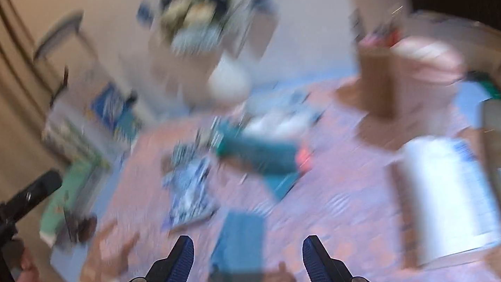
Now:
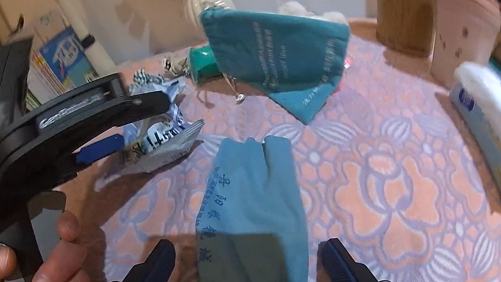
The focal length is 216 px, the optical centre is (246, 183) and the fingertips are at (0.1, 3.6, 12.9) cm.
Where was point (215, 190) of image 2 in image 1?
[221, 242]
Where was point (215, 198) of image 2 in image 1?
[221, 247]
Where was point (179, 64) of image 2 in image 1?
[206, 139]
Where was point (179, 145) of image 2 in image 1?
[204, 214]
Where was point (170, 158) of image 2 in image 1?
[199, 220]
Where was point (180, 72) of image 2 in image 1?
[208, 144]
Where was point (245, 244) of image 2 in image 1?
[236, 278]
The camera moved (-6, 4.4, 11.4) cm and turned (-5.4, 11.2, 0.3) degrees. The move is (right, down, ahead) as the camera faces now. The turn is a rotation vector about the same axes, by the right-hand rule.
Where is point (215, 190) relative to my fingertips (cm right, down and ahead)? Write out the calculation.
Match in image 1: (221, 242)
Lens distortion: small
Without the rotation = (221, 242) rotated by (5.4, -11.2, -0.3) degrees = (178, 223)
Disparity in x = 178 - 215 = -37 px
Pixels from centre = 178 - 246 = -68 px
Depth = (focal length * move right - pixels from centre * move ahead) / disparity = (216 * (-6) - (-68) * 11.4) / (-37) = (-1296 - (-775.2)) / (-37) = -520.8 / (-37) = 14.1 cm
Right of the camera = (x - centre x) * depth / focal length = (215 - 246) * 14.1 / 216 = -2.0 cm
Down from the camera = (y - centre y) * depth / focal length = (190 - 183) * 14.1 / 216 = 0.5 cm
Offset = (right, down, depth) - fingertips = (-2.0, 0.5, 14.1) - (0.1, 3.6, 12.9) = (-2.1, -3.1, 1.2) cm
Would the fingertips close on that exact spot? no
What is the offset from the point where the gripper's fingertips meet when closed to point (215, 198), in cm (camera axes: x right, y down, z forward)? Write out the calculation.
Match in image 1: (221, 247)
Lens distortion: small
Without the rotation = (221, 247) rotated by (5.4, -11.2, -0.3) degrees = (178, 228)
Disparity in x = 178 - 215 = -37 px
Pixels from centre = 178 - 246 = -68 px
Depth = (focal length * move right - pixels from centre * move ahead) / disparity = (216 * (-6) - (-68) * 11.4) / (-37) = (-1296 - (-775.2)) / (-37) = -520.8 / (-37) = 14.1 cm
Right of the camera = (x - centre x) * depth / focal length = (215 - 246) * 14.1 / 216 = -2.0 cm
Down from the camera = (y - centre y) * depth / focal length = (198 - 183) * 14.1 / 216 = 1.0 cm
Offset = (right, down, depth) - fingertips = (-2.0, 1.0, 14.1) - (0.1, 3.6, 12.9) = (-2.1, -2.6, 1.2) cm
Would the fingertips close on that exact spot? no
